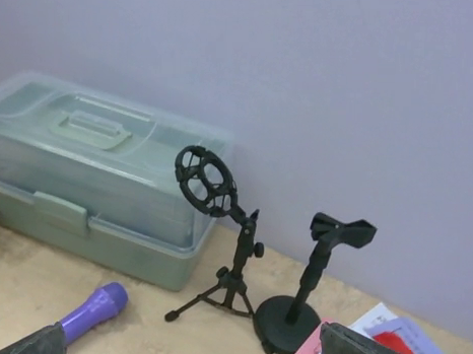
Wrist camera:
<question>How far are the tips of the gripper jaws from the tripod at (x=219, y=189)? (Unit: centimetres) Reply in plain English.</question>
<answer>The tripod at (x=219, y=189) is located 40.9 centimeters from the end effector's fingertips.</answer>
